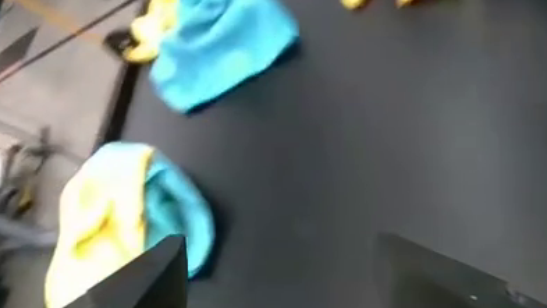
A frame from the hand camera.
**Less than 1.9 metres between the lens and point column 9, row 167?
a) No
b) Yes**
a

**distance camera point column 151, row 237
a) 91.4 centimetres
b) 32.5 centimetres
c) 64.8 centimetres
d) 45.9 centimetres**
d

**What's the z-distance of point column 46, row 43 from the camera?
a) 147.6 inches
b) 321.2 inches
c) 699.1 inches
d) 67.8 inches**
a

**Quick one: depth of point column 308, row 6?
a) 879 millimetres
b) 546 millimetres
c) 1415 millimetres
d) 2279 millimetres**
b

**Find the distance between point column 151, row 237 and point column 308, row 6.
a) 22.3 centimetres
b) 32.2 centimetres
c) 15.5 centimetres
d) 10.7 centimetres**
b

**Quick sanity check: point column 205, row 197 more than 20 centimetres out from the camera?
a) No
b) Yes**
b

